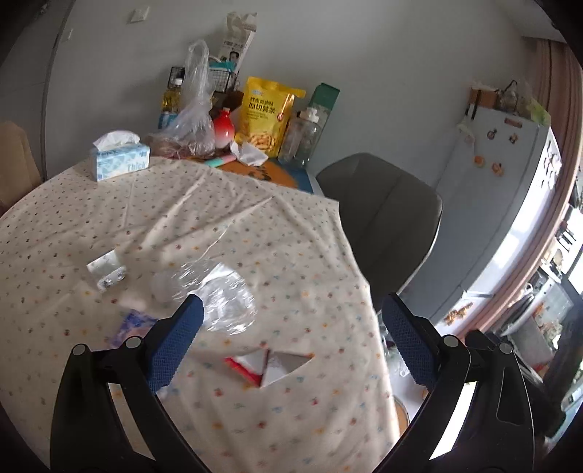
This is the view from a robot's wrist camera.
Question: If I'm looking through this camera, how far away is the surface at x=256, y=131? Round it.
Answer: 71 centimetres.

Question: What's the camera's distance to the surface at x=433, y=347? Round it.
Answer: 6 centimetres.

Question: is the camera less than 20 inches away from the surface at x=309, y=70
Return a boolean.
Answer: False

